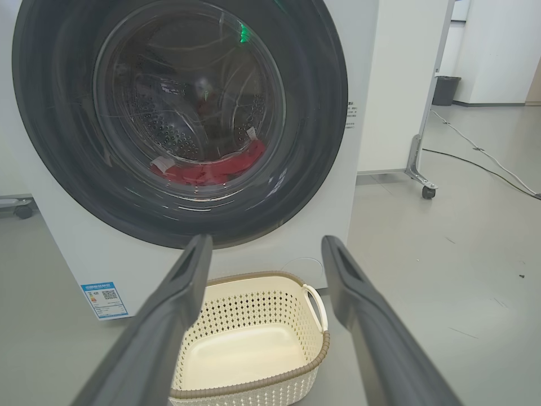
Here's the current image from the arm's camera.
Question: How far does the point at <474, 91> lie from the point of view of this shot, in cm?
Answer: 271.9

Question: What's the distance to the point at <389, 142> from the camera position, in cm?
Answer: 115.1

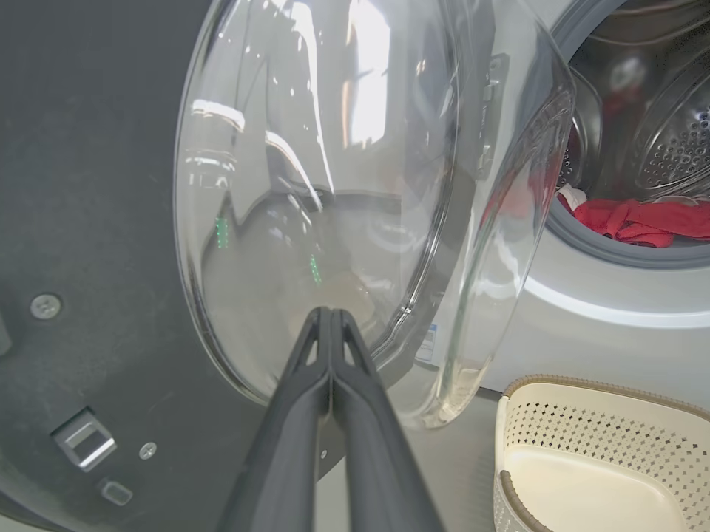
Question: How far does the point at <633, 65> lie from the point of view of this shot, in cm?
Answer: 56.5

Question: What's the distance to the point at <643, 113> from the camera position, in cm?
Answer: 58.4

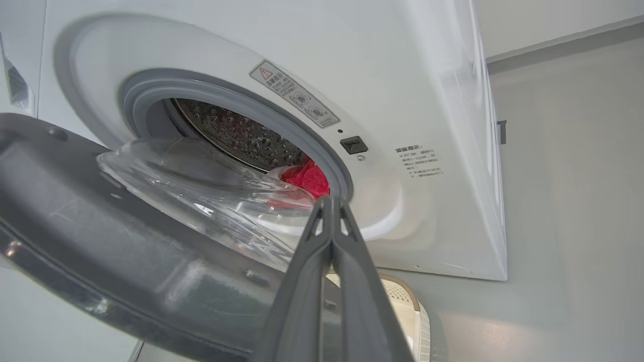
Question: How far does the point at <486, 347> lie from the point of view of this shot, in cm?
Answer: 42.9

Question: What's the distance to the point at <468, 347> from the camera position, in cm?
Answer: 44.5

